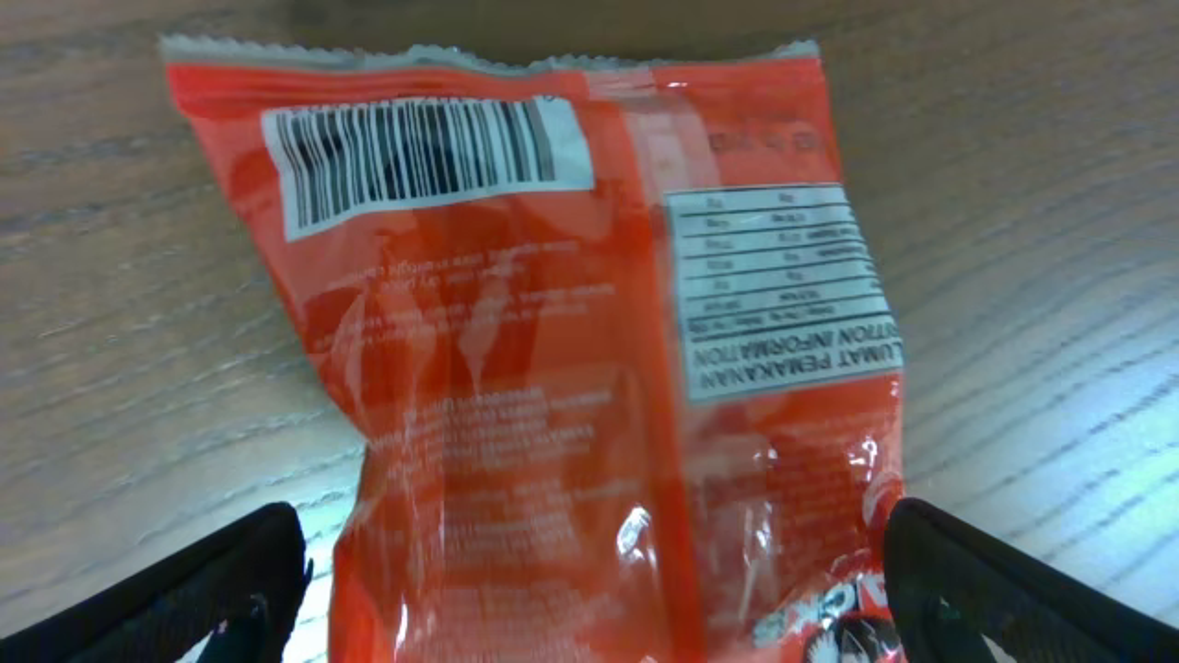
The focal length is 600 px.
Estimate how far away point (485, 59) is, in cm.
10.9
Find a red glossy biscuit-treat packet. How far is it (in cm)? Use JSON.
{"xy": [559, 240], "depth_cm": 8.4}
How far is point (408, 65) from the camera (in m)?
0.095
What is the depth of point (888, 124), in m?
0.123
